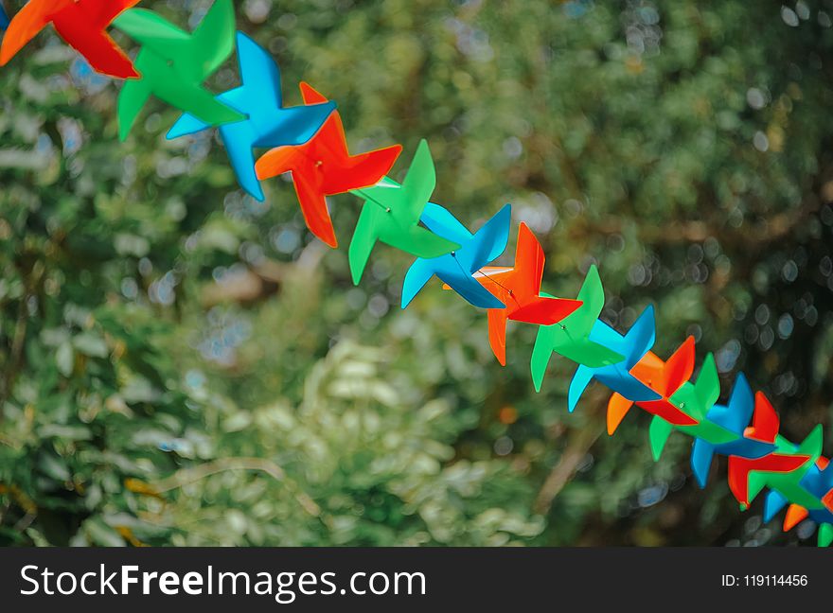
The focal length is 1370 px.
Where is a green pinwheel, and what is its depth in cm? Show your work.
Position in the image: (398, 216)
Edge pixels: (355, 282), (433, 161)
Apparent span = √((433 - 355)² + (282 - 161)²) = 144 px
Physical span ≈ 16.4 cm
Distance from the camera = focal length · physical span / apparent span = 1370 · 16.4 / 144 = 156.0 cm
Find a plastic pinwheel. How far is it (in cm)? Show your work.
Position in the image: (258, 115)
Edge pixels: (239, 183), (274, 61)
Apparent span = √((274 - 239)² + (183 - 61)²) = 127 px
Physical span ≈ 13.2 cm
Distance from the camera = focal length · physical span / apparent span = 1370 · 13.2 / 127 = 142.4 cm
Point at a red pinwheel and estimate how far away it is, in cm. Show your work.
Position in the image: (325, 168)
Edge pixels: (258, 178), (400, 146)
Apparent span = √((400 - 258)² + (178 - 146)²) = 146 px
Physical span ≈ 16.0 cm
Distance from the camera = focal length · physical span / apparent span = 1370 · 16.0 / 146 = 150.1 cm
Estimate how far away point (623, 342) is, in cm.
180.1
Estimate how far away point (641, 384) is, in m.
1.805
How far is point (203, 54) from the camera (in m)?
1.369
